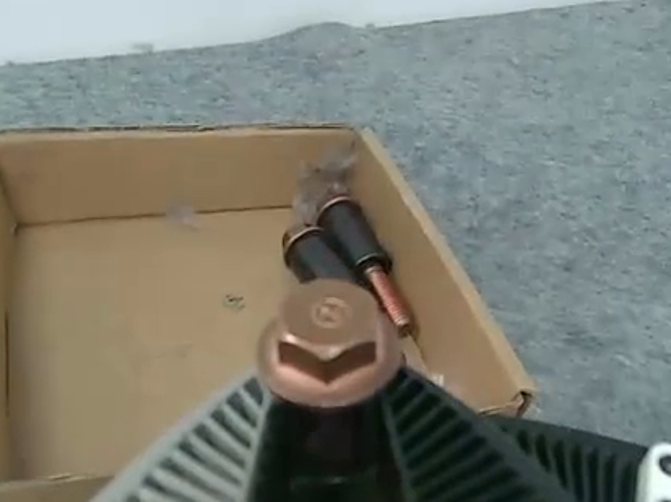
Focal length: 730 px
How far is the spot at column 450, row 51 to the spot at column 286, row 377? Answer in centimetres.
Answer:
It's about 45.9 cm.
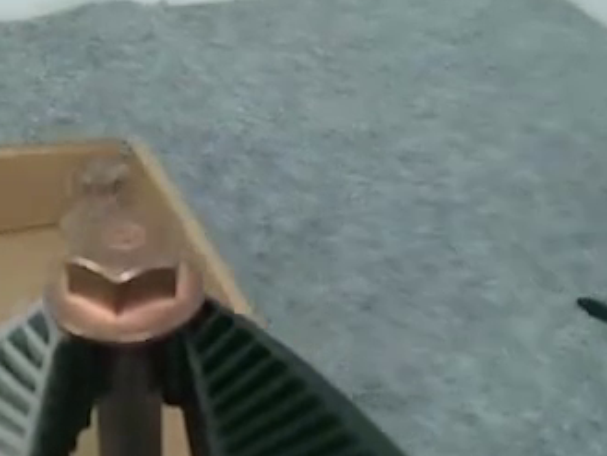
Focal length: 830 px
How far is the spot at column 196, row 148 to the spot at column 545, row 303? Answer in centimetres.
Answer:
It's about 18.2 cm.
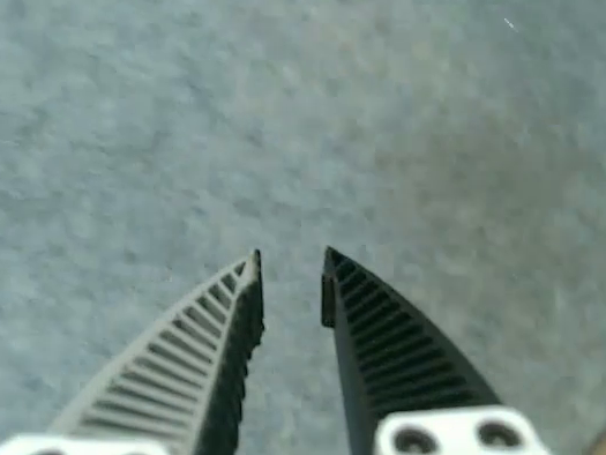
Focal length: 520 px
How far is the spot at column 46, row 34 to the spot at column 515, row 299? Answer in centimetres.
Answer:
It's about 24.4 cm.
